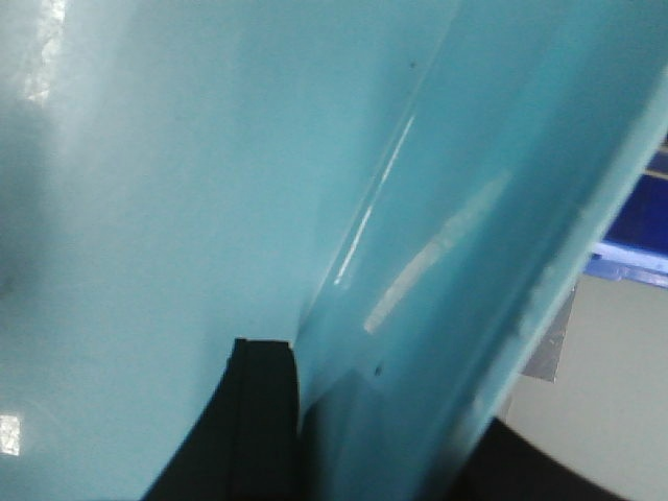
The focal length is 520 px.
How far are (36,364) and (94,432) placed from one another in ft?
0.095

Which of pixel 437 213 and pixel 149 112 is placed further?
pixel 149 112

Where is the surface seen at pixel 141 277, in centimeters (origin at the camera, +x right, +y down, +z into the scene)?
(-6.0, 1.4, 16.2)

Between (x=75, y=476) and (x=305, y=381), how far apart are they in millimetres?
98

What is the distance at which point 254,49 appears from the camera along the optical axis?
0.459ft

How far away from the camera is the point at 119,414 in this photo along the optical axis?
0.168 metres

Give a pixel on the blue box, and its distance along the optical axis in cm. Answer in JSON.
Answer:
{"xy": [210, 188], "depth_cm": 15.5}

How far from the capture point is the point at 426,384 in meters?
0.073

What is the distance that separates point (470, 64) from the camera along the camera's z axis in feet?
0.354

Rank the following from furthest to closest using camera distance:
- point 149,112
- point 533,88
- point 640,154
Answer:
point 149,112 > point 533,88 > point 640,154

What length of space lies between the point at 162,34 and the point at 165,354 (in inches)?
3.76

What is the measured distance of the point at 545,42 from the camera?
3.29 inches

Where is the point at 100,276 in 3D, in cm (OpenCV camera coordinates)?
(-7.2, 1.3, 16.1)

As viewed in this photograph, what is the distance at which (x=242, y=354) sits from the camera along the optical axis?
102 millimetres

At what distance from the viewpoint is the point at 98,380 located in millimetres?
164

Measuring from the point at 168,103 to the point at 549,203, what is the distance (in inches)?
4.53

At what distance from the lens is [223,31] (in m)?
0.137

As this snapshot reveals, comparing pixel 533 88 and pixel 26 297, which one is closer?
pixel 533 88
